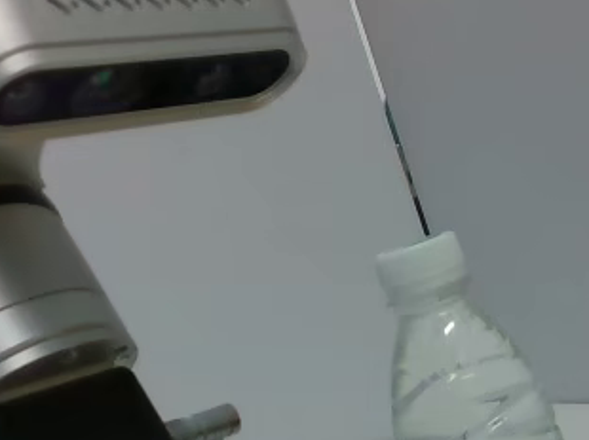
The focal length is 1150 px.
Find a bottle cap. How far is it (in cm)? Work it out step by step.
Location: (428, 266)
Edges: (380, 281), (463, 254)
Span in the image = √((463 − 380)² + (281 − 254)²) = 87 px
Physical span ≈ 3.2 cm
Distance = focal length × physical span / span in the image = 1150 × 3.2 / 87 = 42.3 cm
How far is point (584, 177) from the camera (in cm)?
78.3
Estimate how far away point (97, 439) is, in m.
0.266
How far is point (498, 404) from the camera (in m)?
0.419
